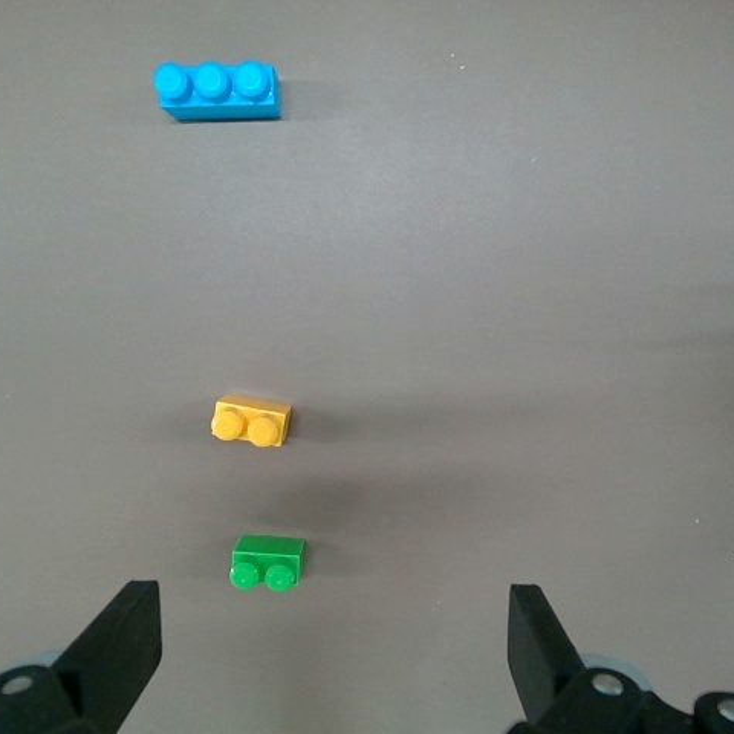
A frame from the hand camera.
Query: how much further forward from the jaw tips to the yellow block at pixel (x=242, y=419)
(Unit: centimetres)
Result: Around 35.5 cm forward.
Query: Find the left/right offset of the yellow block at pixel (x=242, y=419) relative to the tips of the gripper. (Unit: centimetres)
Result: 10.6 cm left, roughly.
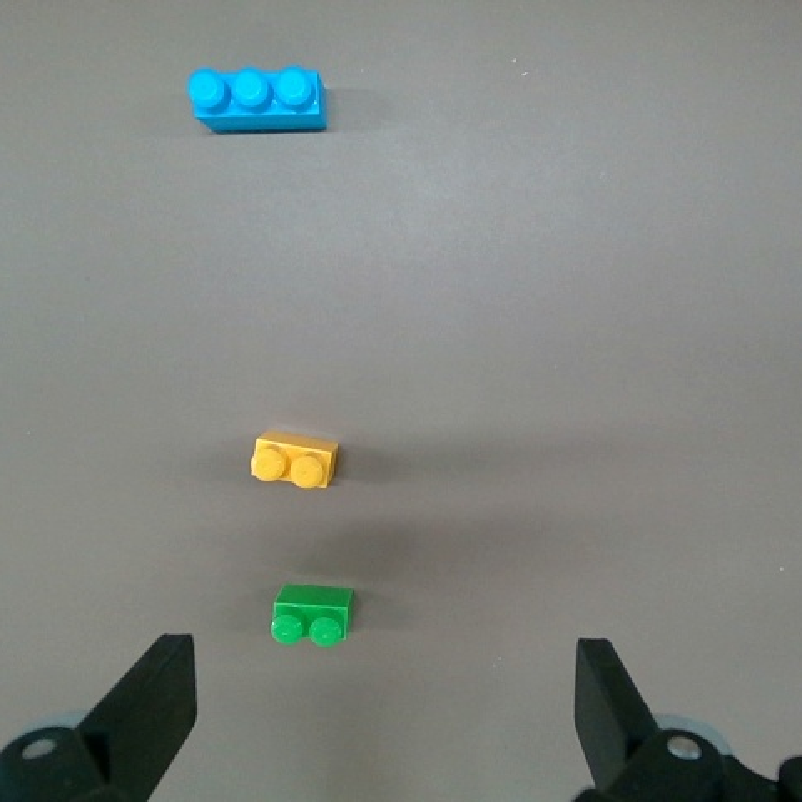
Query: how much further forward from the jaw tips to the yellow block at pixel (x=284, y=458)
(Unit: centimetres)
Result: Around 35.7 cm forward.
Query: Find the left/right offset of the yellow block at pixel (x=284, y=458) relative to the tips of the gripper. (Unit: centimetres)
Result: 10.7 cm left, roughly.
